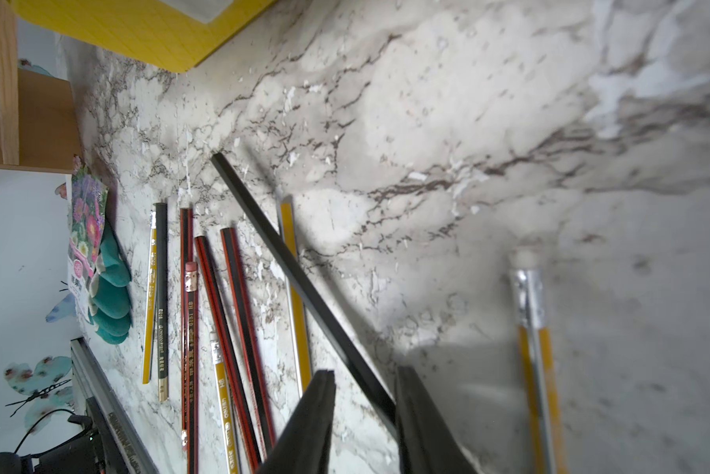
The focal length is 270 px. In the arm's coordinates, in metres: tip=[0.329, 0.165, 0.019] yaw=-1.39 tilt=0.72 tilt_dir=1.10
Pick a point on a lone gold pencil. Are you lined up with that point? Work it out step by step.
Lone gold pencil: pixel (534, 348)
Going straight down, the gripper lands at: (363, 383)
Offset right in the image: about 0.051 m
Offset up in the image: about 0.024 m
Image right, in the arm's axes = (cos(yaw), sin(yaw)) = (cos(-1.39), sin(-1.39)) = (0.180, -0.984)
Image up, in the arm's axes = (-sin(yaw), cos(yaw)) = (0.984, 0.180)
Move = offset right * image right + offset up * image up = 0.051 * (0.180, -0.984) + 0.024 * (0.984, 0.180) = (0.033, -0.046) m
Goal = tip + move = (0.329, 0.165) + (0.033, -0.046) = (0.362, 0.119) m
Distance to move = sqrt(0.033^2 + (-0.046)^2) = 0.057 m
Lined up (within 0.02 m)? 0.057 >= 0.02, so no
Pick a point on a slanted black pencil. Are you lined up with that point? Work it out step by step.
Slanted black pencil: pixel (288, 254)
Going straight down, the gripper lands at: (363, 383)
Offset right in the image: about -0.040 m
Offset up in the image: about 0.041 m
Image right, in the arm's axes = (cos(yaw), sin(yaw)) = (cos(-1.39), sin(-1.39)) = (0.180, -0.984)
Image up, in the arm's axes = (-sin(yaw), cos(yaw)) = (0.984, 0.180)
Move = offset right * image right + offset up * image up = -0.040 * (0.180, -0.984) + 0.041 * (0.984, 0.180) = (0.033, 0.047) m
Goal = tip + move = (0.329, 0.165) + (0.033, 0.047) = (0.362, 0.212) m
Distance to move = sqrt(0.033^2 + 0.047^2) = 0.057 m
Lined up (within 0.02 m)? 0.057 >= 0.02, so no
